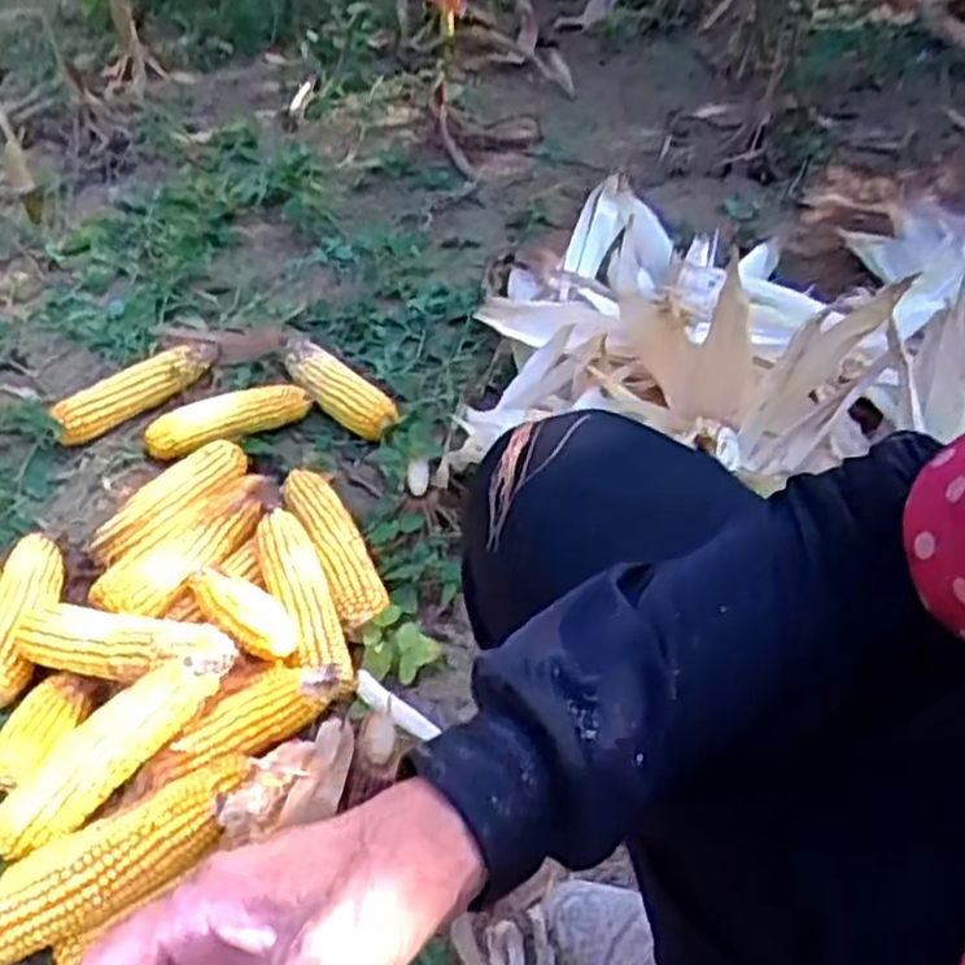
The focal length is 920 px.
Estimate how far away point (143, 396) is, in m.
1.064
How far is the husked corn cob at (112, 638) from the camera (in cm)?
78.1
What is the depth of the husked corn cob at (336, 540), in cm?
89.0
